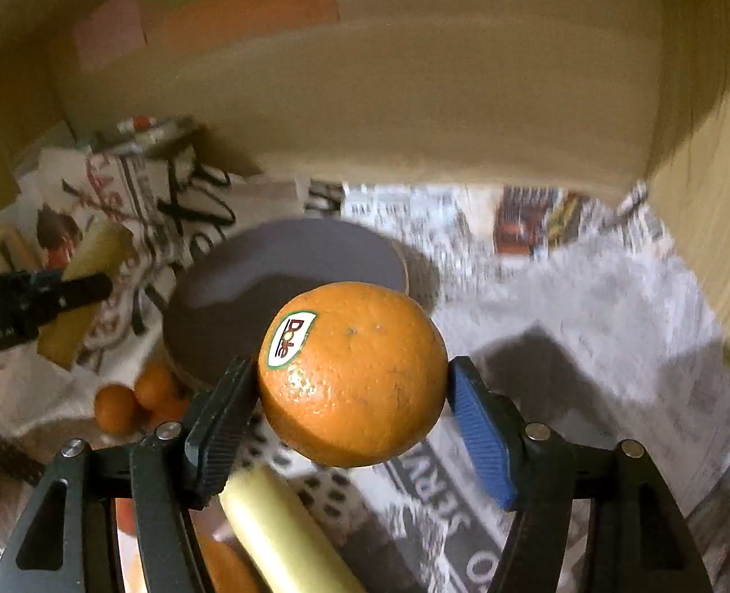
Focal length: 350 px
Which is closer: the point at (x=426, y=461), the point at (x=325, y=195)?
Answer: The point at (x=426, y=461) is nearer.
